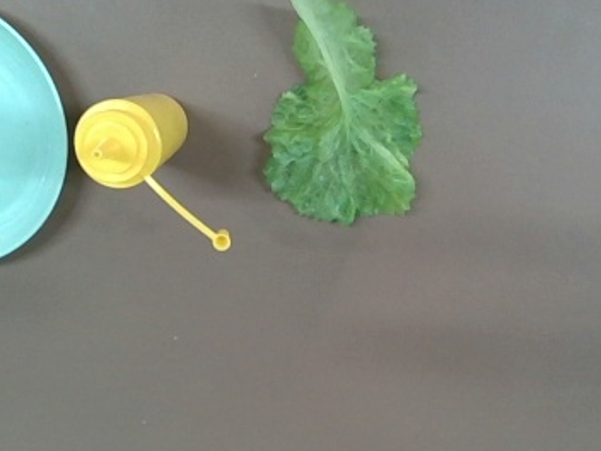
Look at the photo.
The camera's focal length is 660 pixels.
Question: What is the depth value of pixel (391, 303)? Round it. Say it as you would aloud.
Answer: fifty-three centimetres

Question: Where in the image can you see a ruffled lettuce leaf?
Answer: (342, 128)

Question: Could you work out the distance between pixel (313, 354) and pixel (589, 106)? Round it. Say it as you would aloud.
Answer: twenty-eight centimetres

